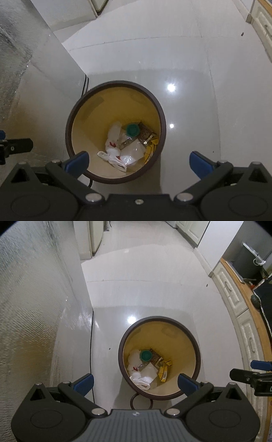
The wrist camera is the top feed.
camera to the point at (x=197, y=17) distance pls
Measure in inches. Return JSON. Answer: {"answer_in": 31.1}
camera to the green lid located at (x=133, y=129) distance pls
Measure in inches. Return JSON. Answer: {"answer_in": 22.8}
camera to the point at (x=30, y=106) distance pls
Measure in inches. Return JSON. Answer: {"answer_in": 15.2}
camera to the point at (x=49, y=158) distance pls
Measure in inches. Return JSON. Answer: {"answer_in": 18.5}
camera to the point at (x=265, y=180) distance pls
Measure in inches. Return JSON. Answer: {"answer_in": 2.3}
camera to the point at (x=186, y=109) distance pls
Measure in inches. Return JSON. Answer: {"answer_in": 23.4}
